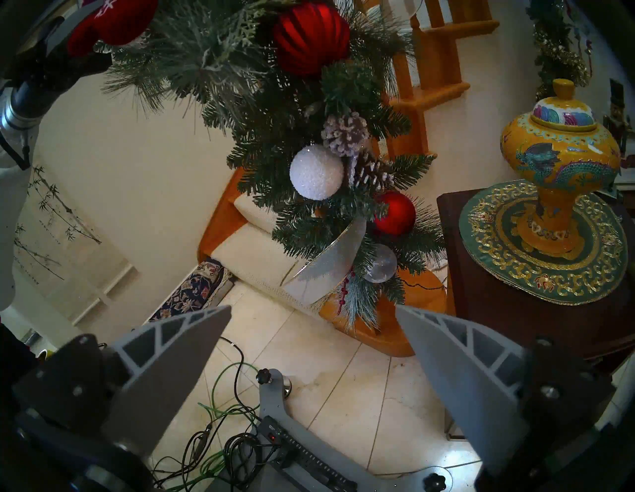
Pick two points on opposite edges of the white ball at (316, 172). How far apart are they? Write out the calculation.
Actual span ~ 6.6 cm
Edge pixels: (293, 157), (338, 188)
Span in pixels = sqrt((338 - 293)**2 + (188 - 157)**2) = 55 px
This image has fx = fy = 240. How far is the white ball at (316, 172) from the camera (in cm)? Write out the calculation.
Depth = focal length * actual span / span in pixels = 240 * 6.6 / 55 = 28.8 cm
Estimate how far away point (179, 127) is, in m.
1.326
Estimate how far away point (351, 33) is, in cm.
22.9
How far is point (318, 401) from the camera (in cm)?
87.5
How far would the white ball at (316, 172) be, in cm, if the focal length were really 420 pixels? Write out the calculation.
Depth = focal length * actual span / span in pixels = 420 * 6.6 / 55 = 50.4 cm
